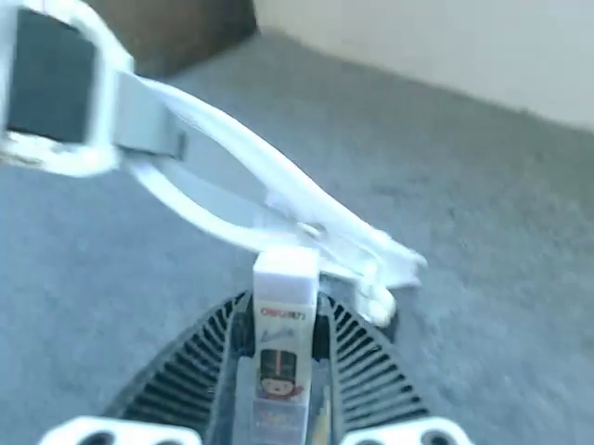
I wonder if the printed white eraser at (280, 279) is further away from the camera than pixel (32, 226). No
